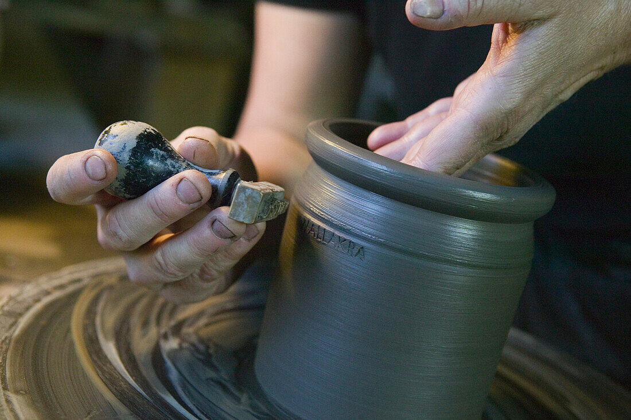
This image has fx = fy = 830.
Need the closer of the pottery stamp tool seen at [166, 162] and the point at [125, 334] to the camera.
pottery stamp tool seen at [166, 162]
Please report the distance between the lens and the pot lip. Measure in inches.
15.3
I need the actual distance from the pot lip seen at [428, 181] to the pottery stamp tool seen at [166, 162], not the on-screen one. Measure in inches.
5.2
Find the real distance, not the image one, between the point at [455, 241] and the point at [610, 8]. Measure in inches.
5.8
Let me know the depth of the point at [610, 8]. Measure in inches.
16.8
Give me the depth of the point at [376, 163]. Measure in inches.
15.5
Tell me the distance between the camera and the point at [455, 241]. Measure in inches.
15.8
